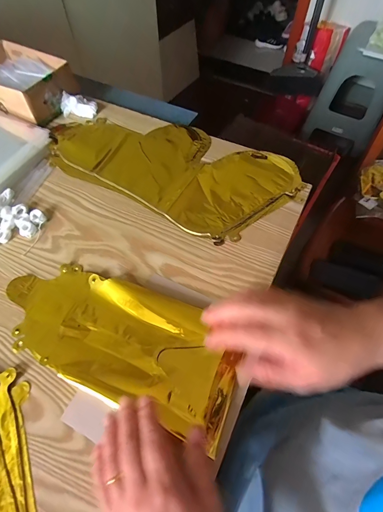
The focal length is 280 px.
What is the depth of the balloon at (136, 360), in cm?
34.1
